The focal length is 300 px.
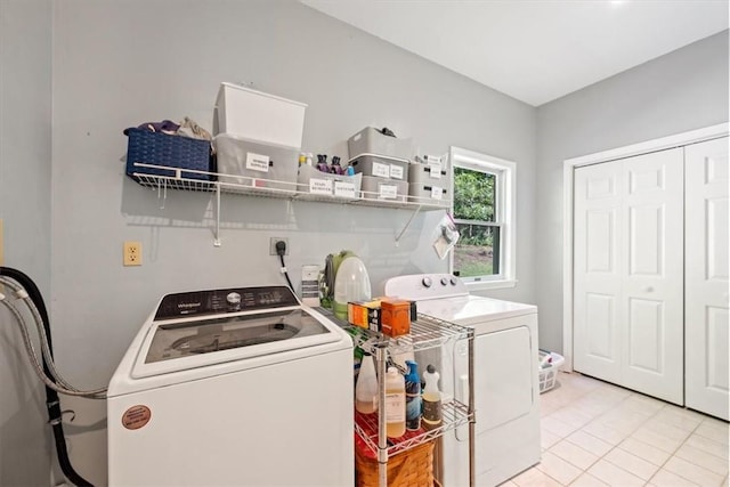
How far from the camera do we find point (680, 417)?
88.7 inches

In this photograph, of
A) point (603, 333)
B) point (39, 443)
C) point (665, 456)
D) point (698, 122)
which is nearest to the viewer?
point (39, 443)

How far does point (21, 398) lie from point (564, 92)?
4.30 metres

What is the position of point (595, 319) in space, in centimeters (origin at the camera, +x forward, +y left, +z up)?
(290, -222, -73)

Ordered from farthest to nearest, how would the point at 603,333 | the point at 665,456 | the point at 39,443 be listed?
the point at 603,333, the point at 665,456, the point at 39,443

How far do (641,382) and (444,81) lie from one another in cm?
309

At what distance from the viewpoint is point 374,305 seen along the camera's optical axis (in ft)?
3.96

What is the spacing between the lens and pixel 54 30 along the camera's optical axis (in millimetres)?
1300

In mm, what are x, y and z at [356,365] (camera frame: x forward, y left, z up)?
(1439, 41, -583)

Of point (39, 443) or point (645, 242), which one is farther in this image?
point (645, 242)

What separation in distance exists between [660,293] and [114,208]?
3842 millimetres

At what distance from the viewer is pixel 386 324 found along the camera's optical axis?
3.62 feet

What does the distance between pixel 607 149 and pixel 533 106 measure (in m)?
0.90

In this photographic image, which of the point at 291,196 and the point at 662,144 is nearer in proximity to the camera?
the point at 291,196

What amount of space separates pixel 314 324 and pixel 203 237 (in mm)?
850

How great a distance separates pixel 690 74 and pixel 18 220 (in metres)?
4.12

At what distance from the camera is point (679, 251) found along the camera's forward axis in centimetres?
241

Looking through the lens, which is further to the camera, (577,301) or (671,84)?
(577,301)

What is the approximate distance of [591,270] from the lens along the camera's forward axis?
2932mm

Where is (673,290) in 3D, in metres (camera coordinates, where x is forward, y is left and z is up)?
(2.45, -2.50, -0.38)

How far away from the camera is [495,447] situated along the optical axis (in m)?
1.60

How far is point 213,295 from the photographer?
52.9 inches

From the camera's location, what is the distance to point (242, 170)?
1382 mm
